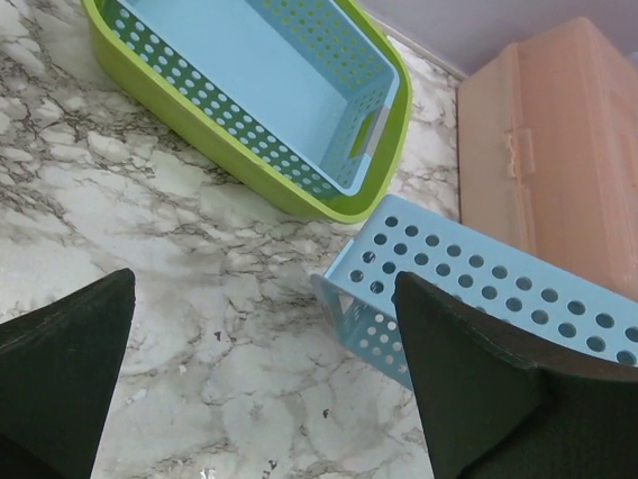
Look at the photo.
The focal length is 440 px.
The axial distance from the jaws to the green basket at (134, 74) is 25.6 cm.
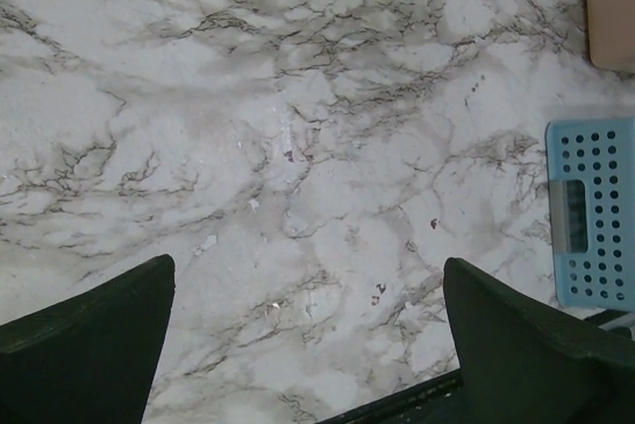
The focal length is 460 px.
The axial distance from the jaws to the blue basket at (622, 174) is 22.6 cm.
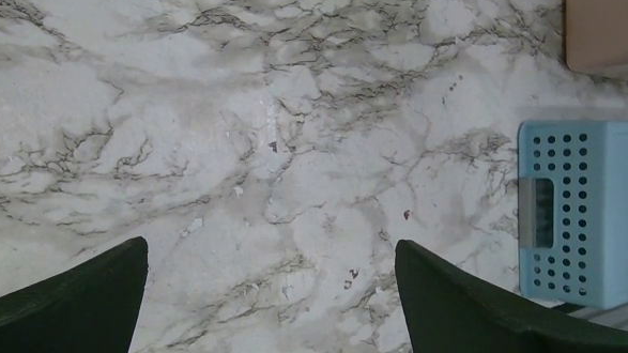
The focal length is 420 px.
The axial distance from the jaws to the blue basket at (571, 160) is 22.5 cm.
